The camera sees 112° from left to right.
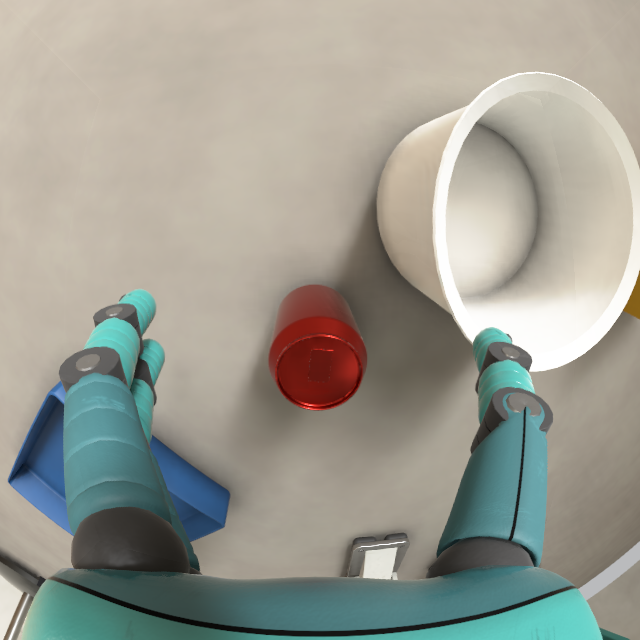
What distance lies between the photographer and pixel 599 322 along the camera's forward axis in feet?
0.590

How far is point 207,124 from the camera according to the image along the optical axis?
0.790ft

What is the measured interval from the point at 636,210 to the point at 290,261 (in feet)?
0.975

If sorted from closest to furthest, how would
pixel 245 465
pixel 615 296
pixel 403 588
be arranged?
pixel 403 588
pixel 615 296
pixel 245 465

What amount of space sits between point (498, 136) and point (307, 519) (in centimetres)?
55.0

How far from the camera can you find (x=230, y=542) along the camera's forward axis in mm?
455

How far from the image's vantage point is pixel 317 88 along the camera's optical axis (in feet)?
0.771

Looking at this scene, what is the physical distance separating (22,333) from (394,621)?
48.2cm

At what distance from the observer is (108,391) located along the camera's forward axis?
0.059 meters

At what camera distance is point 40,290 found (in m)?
0.282

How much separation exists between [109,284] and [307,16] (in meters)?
0.326

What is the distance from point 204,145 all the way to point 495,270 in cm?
30.6

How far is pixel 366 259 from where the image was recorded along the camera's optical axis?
295 mm

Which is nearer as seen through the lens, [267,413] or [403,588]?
[403,588]

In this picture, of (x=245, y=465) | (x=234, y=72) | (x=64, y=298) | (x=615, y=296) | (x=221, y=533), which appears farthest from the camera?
(x=221, y=533)

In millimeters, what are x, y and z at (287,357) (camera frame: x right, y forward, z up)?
(-21, 208, -24)

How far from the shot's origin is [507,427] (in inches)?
2.71

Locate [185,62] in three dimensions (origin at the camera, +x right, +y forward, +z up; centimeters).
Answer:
(-12.3, 21.5, 23.6)

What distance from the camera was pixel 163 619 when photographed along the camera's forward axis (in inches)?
0.80

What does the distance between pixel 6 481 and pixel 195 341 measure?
2.176ft

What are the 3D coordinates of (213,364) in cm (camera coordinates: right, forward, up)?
(-11.1, 32.6, -4.6)

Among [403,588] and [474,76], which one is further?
[474,76]

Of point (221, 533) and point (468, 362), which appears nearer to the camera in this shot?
point (468, 362)
